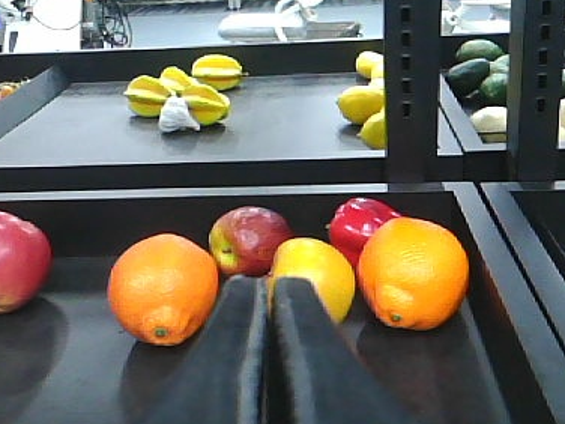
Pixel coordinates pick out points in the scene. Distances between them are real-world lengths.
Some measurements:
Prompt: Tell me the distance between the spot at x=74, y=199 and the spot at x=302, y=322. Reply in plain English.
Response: The spot at x=74, y=199 and the spot at x=302, y=322 sit about 0.732 metres from each other.

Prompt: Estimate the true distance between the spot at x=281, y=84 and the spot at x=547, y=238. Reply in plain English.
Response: The Euclidean distance from the spot at x=281, y=84 to the spot at x=547, y=238 measures 0.827 metres.

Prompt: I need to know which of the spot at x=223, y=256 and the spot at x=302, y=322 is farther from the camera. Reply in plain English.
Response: Ranking the spot at x=223, y=256 and the spot at x=302, y=322 by depth, the farther comes out as the spot at x=223, y=256.

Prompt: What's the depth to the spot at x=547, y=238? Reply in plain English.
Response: Relative to the camera, the spot at x=547, y=238 sits at a depth of 0.725 metres.

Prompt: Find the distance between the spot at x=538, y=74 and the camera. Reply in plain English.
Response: In this image, the depth of the spot at x=538, y=74 is roughly 0.742 metres.

